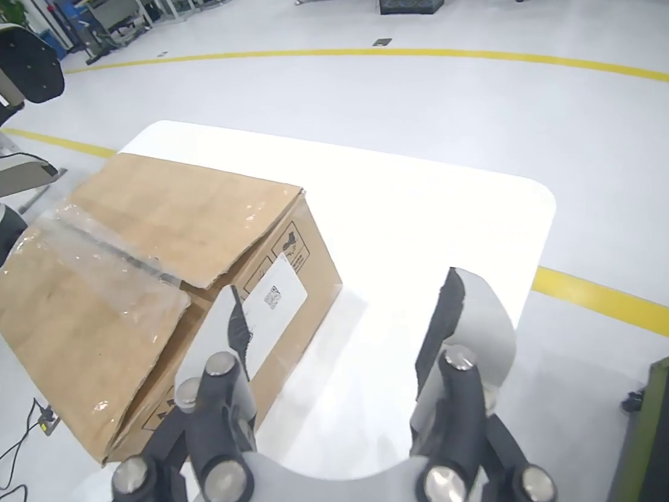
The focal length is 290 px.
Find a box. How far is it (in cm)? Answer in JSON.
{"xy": [146, 220], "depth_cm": 28.2}
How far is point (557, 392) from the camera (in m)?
0.765
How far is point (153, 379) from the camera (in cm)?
19.7
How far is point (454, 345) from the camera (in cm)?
8.6
